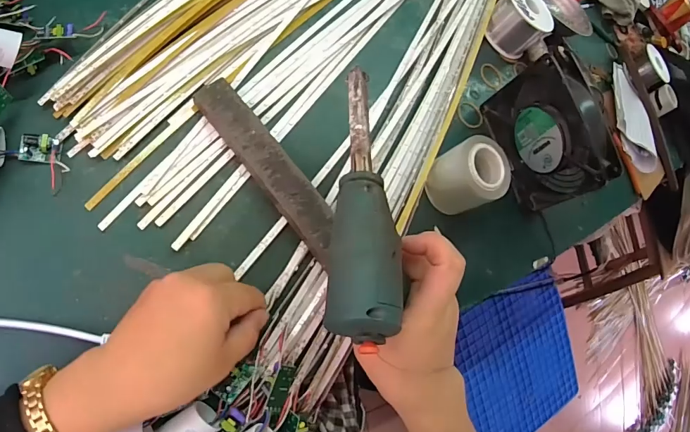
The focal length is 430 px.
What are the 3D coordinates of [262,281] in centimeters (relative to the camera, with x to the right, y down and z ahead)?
(-6.1, 4.9, 31.9)

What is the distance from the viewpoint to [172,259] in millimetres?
302

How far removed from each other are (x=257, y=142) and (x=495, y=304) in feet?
2.74

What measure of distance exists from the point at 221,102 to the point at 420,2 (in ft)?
0.90

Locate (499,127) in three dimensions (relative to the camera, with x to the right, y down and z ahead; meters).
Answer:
(0.168, -0.090, 0.431)

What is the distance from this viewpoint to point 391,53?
41.4 cm

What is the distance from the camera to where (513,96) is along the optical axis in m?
0.40

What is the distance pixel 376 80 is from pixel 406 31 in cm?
8.3

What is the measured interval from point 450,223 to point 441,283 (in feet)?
0.48

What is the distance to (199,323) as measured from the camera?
0.22m

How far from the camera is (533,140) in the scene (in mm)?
381

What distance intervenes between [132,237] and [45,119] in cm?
12.8

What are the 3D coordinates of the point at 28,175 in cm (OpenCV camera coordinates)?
(-24.5, -3.3, 27.2)

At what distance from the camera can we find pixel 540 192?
40.2 centimetres

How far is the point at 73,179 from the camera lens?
28.6cm

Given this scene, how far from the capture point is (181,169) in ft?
1.04

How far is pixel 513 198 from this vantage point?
0.42m

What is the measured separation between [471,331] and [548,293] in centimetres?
31.7
